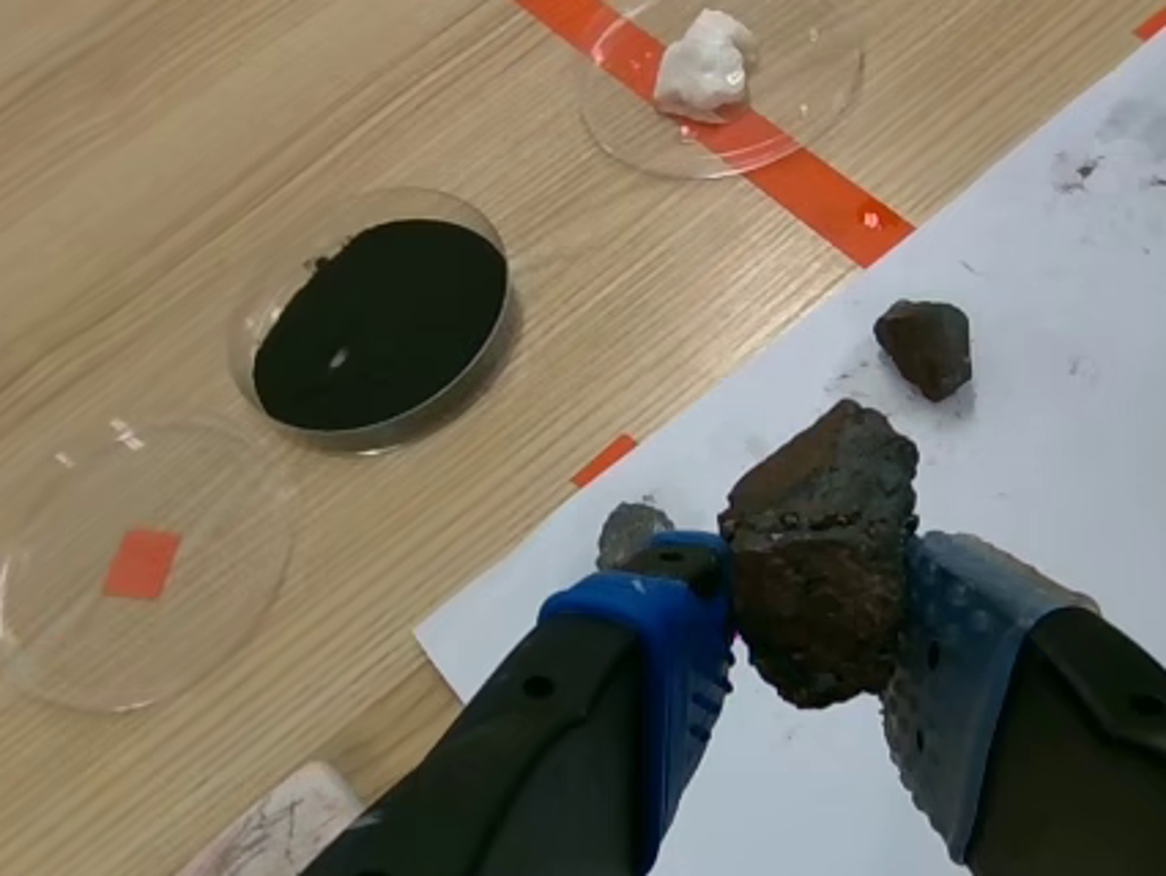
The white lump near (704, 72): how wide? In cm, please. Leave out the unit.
2.7
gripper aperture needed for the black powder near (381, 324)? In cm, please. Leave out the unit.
7.8
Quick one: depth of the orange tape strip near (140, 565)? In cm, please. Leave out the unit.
30.3
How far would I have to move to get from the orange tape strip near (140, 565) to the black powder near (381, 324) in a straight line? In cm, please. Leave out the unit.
9.8
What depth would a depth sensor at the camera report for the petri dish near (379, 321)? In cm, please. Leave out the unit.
32.3
